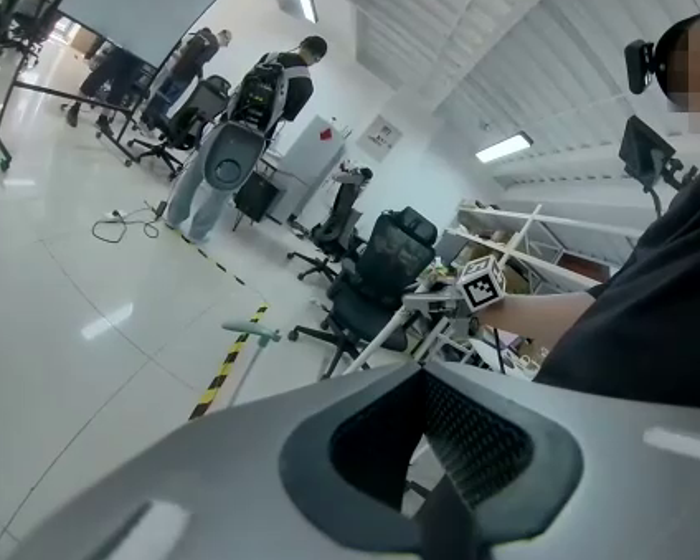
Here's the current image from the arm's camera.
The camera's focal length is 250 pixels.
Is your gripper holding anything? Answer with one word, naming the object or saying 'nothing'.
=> Nothing
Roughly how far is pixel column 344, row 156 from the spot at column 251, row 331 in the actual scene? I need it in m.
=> 3.66
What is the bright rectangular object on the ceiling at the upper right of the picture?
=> It is a ceiling light.
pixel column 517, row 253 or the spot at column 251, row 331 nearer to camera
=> spot at column 251, row 331
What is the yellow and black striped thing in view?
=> Tape on the floor
